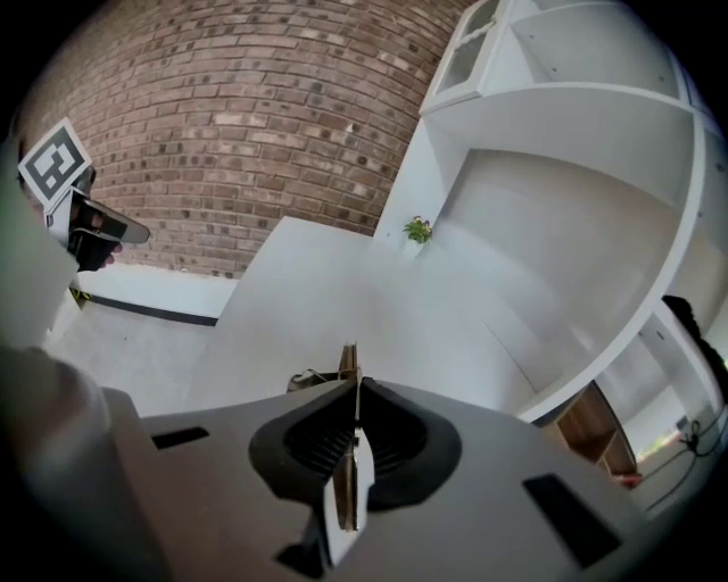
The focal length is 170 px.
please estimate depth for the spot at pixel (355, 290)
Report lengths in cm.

33.1 cm

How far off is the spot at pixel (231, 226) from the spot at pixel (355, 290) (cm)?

70.1 cm

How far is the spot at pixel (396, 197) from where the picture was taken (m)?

0.590 m

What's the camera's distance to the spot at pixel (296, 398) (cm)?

7.7 cm

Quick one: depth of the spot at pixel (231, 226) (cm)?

62.4 cm

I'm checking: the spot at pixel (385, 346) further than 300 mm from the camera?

no

